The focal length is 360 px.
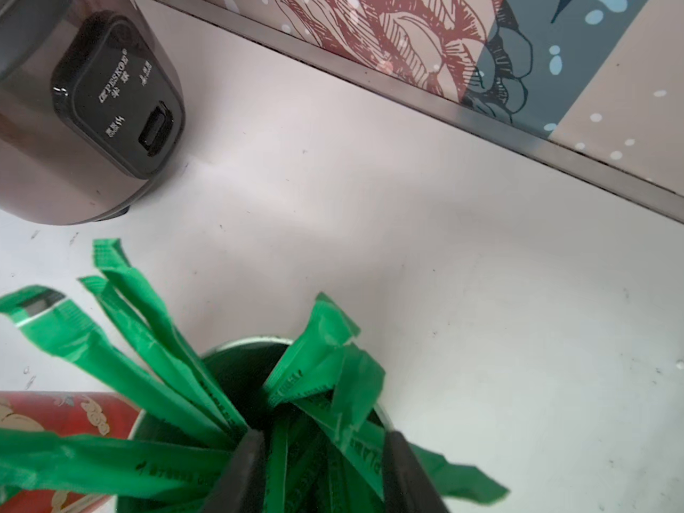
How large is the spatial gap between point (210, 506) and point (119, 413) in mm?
200

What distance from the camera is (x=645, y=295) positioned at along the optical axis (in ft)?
0.972

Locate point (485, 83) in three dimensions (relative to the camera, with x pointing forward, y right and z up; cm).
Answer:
(33.9, 13.2, 15.1)

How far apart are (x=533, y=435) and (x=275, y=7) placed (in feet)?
1.439

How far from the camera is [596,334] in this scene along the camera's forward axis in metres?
0.290

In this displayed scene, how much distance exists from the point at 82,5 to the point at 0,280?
0.254 meters

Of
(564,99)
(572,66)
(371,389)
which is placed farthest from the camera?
(564,99)

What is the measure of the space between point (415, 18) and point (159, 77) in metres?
0.222

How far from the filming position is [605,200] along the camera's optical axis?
1.041 ft

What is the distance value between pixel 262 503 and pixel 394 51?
367mm

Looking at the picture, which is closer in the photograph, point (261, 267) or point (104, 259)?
point (104, 259)

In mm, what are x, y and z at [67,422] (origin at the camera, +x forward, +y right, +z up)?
(178, -141, -79)

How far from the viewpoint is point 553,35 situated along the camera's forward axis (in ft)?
0.921

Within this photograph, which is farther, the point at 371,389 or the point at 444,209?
the point at 444,209

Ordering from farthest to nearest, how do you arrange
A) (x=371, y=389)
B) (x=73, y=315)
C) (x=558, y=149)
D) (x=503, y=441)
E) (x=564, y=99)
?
(x=558, y=149)
(x=564, y=99)
(x=503, y=441)
(x=371, y=389)
(x=73, y=315)

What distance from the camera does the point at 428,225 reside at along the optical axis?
1.031 ft

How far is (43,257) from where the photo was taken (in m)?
0.313

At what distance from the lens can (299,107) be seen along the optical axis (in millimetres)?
347

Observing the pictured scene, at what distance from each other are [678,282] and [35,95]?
1.501 feet

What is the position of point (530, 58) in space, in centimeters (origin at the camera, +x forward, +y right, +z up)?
(30.3, 15.5, 15.4)

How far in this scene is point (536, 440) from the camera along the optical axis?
0.892 ft

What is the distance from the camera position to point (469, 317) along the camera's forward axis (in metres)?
0.295
